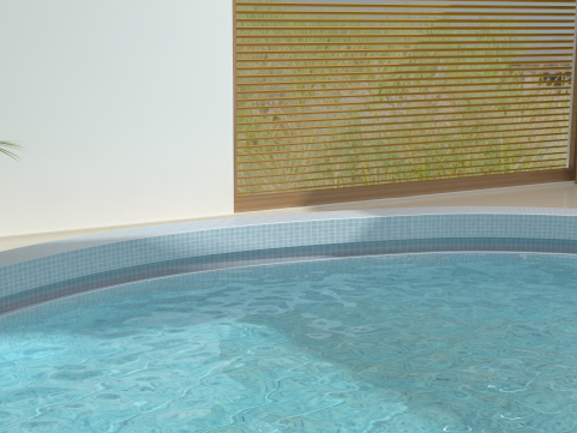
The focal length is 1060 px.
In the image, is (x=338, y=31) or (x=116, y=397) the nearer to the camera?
(x=116, y=397)

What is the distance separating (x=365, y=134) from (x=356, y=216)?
7874 mm

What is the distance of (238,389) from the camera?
5.55 meters

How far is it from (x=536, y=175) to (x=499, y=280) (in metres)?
3.39

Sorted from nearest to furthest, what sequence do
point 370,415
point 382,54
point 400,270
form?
point 370,415
point 400,270
point 382,54

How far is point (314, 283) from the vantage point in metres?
7.86

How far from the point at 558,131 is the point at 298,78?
4002 millimetres

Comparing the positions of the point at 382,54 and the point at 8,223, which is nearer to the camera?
the point at 8,223

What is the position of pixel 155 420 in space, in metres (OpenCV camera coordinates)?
(-0.64, 0.99, 5.10)

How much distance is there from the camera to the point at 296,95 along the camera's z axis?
1658 cm

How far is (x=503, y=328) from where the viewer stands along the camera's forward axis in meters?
6.72

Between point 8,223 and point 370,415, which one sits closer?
point 370,415

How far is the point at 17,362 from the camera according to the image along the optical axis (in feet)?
19.6

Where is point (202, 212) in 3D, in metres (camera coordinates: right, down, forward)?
(-0.73, -0.03, 9.00)

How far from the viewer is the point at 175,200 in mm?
8855

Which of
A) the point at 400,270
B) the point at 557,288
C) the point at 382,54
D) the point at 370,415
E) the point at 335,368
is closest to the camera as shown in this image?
the point at 370,415

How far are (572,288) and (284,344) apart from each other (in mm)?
2539

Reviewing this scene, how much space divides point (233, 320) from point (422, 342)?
1.26 meters

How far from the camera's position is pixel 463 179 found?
1064 cm

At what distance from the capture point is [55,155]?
8.27m

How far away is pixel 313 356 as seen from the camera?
6109mm

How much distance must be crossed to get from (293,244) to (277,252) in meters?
0.16

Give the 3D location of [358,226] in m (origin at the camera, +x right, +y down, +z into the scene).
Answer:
(0.57, 0.08, 8.72)
